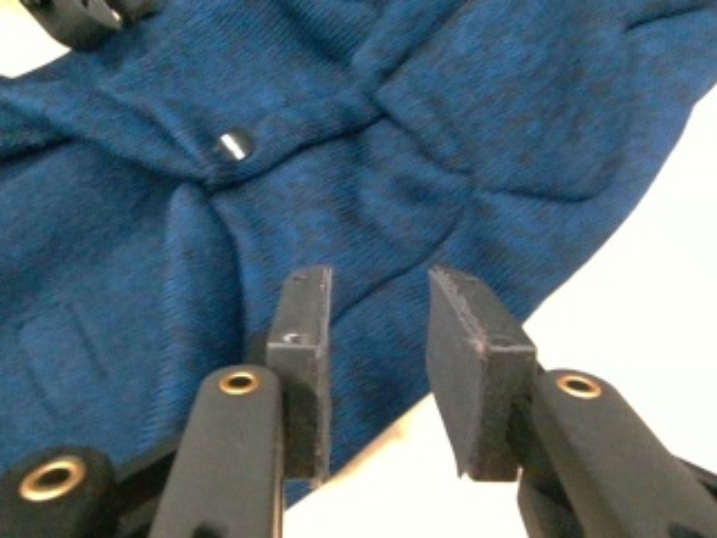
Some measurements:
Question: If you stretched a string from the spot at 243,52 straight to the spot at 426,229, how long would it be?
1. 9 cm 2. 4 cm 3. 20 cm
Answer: 1.

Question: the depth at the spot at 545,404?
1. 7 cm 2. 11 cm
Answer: 1.

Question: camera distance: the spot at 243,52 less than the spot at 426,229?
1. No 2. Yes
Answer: 1.

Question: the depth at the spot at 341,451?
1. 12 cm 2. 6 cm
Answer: 1.

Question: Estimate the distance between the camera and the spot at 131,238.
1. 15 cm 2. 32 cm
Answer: 1.

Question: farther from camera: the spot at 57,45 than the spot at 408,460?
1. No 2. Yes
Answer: 2.

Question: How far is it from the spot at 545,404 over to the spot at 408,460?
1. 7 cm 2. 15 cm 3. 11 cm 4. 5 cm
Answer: 1.

